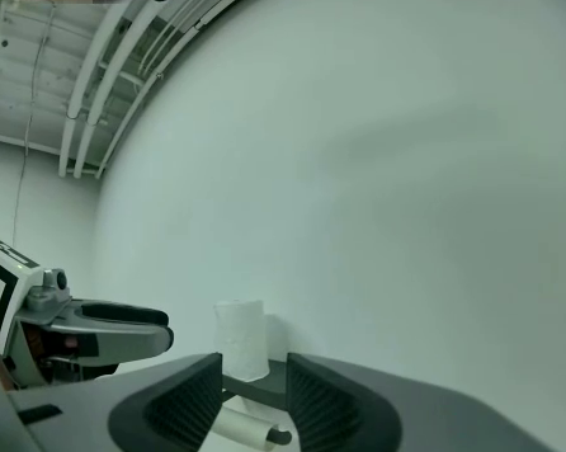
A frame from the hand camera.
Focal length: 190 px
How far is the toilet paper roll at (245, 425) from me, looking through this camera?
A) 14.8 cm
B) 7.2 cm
A) 14.8 cm

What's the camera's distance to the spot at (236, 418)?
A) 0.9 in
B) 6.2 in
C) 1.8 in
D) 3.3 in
B) 6.2 in

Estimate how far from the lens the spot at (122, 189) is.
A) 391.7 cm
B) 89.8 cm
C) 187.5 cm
B) 89.8 cm

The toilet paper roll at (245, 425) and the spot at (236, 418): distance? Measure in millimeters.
16 mm

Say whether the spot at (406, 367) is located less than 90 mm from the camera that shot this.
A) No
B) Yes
A) No

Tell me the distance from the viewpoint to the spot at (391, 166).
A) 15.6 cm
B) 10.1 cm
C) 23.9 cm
C) 23.9 cm

